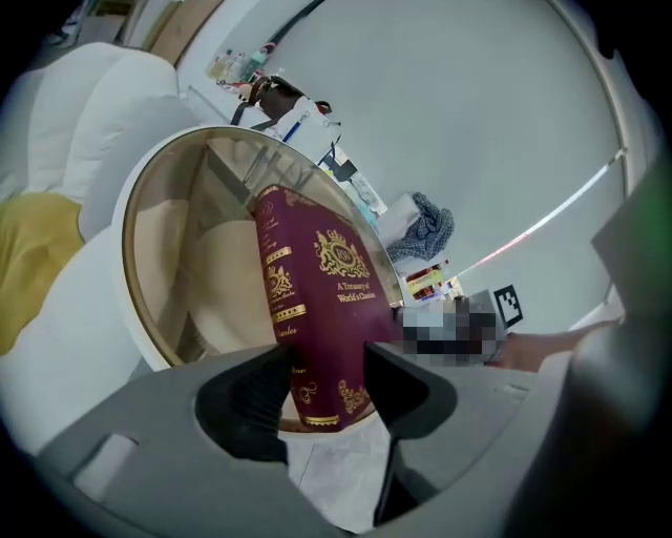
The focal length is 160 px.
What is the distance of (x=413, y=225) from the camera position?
634 mm

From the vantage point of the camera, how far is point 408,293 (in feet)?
2.694

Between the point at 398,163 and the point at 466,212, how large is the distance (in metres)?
0.427

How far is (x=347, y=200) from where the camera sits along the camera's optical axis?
0.562 meters

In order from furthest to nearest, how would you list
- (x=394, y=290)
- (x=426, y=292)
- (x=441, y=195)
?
(x=426, y=292), (x=441, y=195), (x=394, y=290)

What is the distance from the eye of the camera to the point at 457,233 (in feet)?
2.343

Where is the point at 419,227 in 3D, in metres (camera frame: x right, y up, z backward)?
(0.358, 0.167, -0.622)

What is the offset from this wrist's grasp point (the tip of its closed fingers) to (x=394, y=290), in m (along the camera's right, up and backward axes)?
(0.174, -0.022, -0.362)

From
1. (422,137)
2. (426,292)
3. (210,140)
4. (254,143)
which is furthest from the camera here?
(426,292)

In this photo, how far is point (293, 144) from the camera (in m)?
0.527

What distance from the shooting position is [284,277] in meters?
0.111

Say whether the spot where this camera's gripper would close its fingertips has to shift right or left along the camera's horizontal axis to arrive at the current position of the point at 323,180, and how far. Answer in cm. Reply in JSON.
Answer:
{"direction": "left", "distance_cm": 4.9}

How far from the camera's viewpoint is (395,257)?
26.53 inches

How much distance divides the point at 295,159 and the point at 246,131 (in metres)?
0.183

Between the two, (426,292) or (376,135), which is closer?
(376,135)

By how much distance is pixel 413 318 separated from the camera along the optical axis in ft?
0.593

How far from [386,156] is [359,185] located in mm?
211

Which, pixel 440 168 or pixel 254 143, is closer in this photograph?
pixel 254 143

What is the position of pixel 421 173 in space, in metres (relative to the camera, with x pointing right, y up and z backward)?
(0.407, 0.439, -0.635)

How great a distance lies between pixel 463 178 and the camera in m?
0.578

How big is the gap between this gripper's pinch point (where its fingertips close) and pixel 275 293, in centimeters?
6.2

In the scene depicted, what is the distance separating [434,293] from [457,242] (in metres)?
0.311

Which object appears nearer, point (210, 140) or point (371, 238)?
point (210, 140)

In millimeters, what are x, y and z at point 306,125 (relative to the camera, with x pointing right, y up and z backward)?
(-112, 537, -481)

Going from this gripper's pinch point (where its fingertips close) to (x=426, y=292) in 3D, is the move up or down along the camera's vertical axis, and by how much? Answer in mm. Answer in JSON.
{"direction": "down", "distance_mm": 91}

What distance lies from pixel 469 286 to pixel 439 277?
1.141 ft

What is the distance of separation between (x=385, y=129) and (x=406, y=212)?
0.410 m
